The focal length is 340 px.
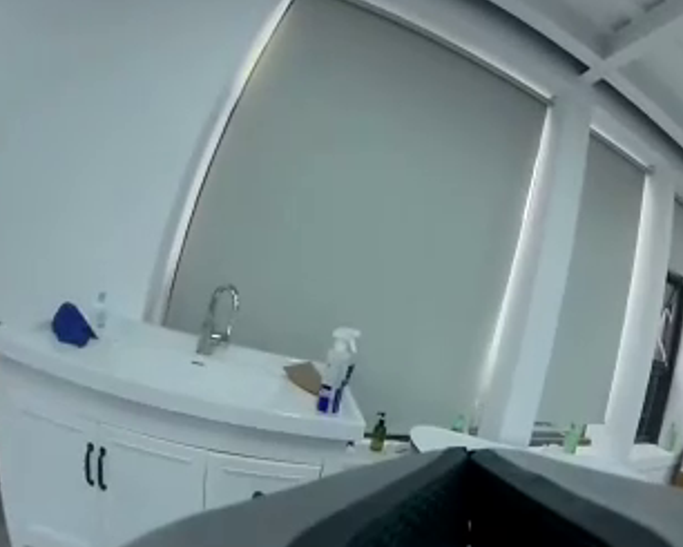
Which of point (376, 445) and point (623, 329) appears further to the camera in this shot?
point (623, 329)

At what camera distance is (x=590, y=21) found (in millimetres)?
1345

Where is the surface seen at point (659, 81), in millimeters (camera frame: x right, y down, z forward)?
(1972, -1378, 1393)

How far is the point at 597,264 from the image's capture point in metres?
1.738

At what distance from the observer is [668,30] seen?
3.101ft

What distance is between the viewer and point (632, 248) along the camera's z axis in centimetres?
179.2

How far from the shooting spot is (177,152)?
4.295 ft

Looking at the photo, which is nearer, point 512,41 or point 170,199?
point 170,199

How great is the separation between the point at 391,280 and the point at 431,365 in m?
0.470

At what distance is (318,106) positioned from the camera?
156.1cm

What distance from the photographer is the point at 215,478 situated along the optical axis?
32.62 inches

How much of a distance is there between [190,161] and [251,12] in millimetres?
728

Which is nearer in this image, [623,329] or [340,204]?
[340,204]

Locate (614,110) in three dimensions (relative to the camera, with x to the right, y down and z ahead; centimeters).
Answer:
(170.5, -115.1, 160.4)

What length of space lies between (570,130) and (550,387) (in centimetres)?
157.6

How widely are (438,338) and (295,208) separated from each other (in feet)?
2.973

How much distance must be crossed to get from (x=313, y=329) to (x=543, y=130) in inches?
69.53

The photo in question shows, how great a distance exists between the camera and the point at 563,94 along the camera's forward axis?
1644mm

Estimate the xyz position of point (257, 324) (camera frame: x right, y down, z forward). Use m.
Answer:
(-0.360, 0.214, 1.495)

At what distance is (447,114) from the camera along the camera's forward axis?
1.647 metres

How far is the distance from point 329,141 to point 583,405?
217.2cm

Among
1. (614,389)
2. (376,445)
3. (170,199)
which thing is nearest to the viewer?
(170,199)

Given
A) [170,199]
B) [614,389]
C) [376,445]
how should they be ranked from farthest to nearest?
[614,389] > [376,445] > [170,199]
